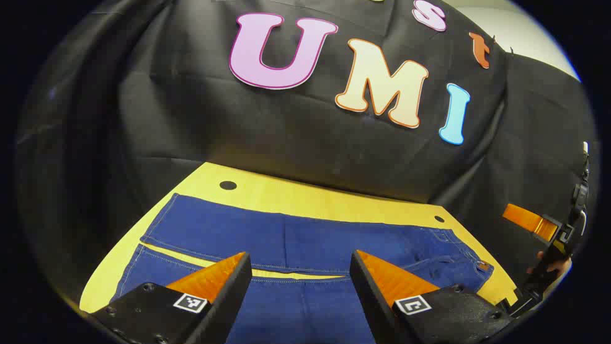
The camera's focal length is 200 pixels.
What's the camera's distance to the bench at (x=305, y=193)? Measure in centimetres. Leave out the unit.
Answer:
59.6
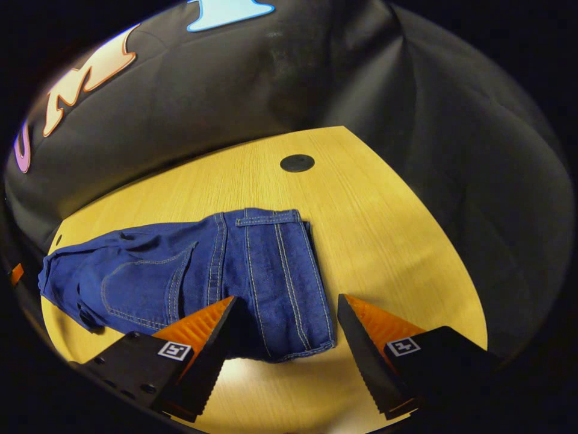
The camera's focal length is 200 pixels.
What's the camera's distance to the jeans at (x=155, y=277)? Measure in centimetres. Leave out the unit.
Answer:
16.5
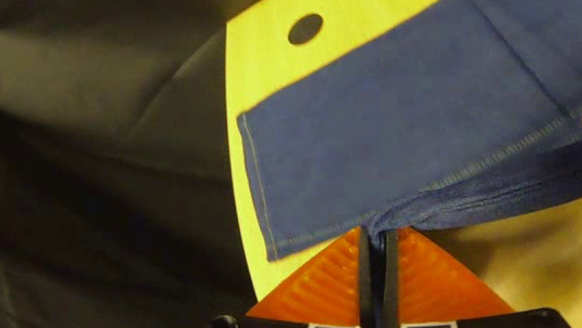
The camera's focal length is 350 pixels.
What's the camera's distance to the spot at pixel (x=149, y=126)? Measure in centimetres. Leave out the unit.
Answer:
65.0
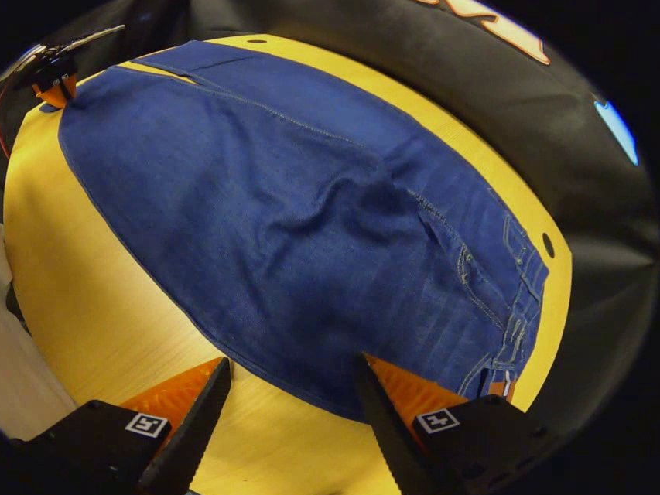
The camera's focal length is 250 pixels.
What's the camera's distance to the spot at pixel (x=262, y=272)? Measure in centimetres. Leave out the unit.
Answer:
15.6
